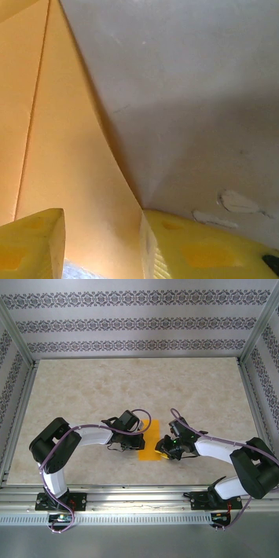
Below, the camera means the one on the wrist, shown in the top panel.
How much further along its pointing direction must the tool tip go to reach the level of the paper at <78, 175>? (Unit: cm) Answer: about 1.2 centimetres
